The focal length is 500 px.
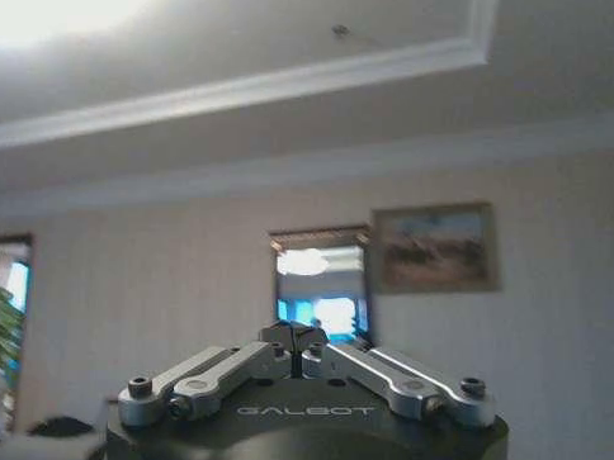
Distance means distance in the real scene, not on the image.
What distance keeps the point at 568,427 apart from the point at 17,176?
179.37 inches

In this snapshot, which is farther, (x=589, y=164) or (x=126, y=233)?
(x=126, y=233)

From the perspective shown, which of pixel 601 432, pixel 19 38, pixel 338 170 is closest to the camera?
pixel 19 38

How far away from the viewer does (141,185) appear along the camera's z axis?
4293 mm

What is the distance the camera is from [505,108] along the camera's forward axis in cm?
331.3

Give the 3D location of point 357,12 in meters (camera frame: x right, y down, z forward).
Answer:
(0.247, -1.084, 2.469)

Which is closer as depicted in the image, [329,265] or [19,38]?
[19,38]

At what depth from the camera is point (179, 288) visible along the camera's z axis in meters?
3.99

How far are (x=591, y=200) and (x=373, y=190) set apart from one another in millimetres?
1426

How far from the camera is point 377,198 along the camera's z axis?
12.328 ft

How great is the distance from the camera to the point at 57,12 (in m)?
2.31

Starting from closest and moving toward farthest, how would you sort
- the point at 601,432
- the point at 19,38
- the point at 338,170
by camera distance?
the point at 19,38
the point at 601,432
the point at 338,170

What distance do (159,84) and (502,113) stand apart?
2.25 metres

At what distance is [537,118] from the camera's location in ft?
11.43

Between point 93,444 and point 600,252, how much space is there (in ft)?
11.65

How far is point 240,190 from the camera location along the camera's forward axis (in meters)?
4.04

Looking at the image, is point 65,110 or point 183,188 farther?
point 183,188

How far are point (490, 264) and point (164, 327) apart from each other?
249.6 centimetres

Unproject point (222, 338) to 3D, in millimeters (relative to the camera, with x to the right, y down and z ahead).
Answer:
(-634, 818, 3699)

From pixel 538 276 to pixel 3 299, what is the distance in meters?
4.63

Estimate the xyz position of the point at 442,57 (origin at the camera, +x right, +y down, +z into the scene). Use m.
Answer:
(0.744, -0.956, 2.796)

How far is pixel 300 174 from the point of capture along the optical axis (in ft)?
12.95

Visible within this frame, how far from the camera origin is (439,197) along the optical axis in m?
3.65
